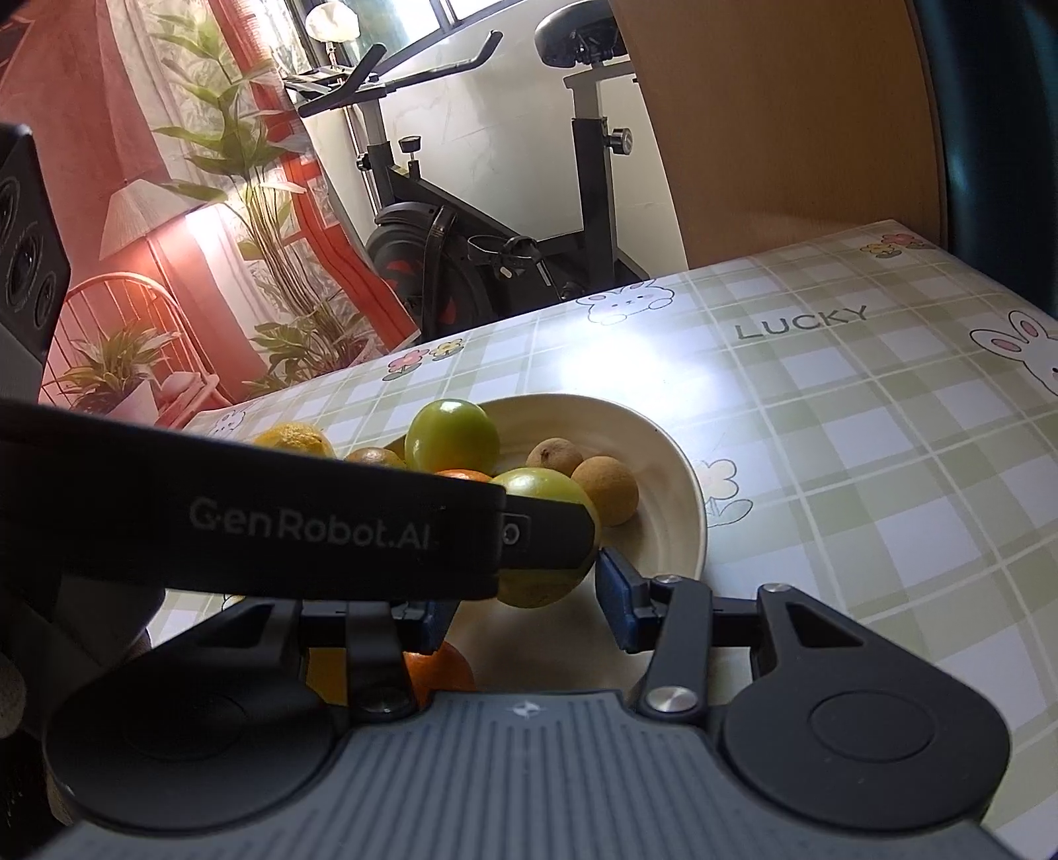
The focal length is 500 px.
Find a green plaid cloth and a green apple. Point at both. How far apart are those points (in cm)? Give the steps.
Green plaid cloth: at (876, 461), depth ≈ 16.6 cm
Green apple: at (449, 434), depth ≈ 21.9 cm
Difference across the image ≈ 17.8 cm
Depth difference = 21.9 - 16.6 = 5.3 cm
Straight-line distance = sqrt(difference across the image^2 + depth difference^2) = sqrt(17.8^2 + 5.3^2) = 18.6 cm
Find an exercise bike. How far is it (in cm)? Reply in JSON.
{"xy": [442, 291], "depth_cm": 119.6}
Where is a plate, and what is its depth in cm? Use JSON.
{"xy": [560, 646], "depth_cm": 15.7}
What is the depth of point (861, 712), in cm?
4.5
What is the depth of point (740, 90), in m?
0.360
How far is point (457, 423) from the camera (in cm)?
22.1
